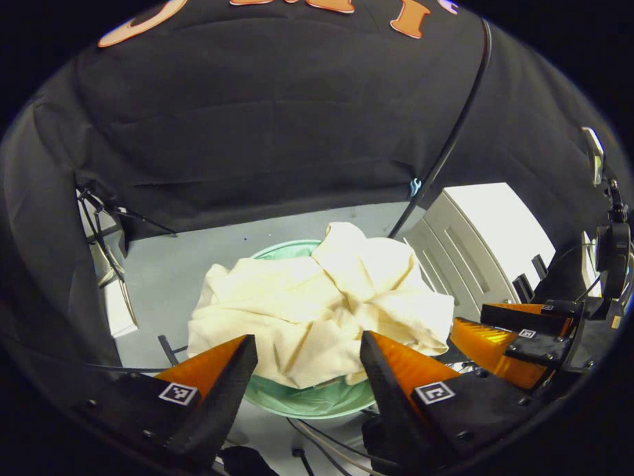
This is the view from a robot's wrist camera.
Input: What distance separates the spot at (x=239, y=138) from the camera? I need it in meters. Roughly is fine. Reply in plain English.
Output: Estimated at 0.64 metres.
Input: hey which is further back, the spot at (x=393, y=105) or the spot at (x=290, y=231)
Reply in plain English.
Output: The spot at (x=290, y=231), it's more distant.
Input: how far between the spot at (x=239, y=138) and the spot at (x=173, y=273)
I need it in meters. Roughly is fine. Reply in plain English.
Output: It comes to 0.64 metres.
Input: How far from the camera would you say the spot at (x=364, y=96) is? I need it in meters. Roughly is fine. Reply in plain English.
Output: Close to 0.59 metres.
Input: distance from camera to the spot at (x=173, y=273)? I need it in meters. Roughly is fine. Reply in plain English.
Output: Maybe 0.76 metres.
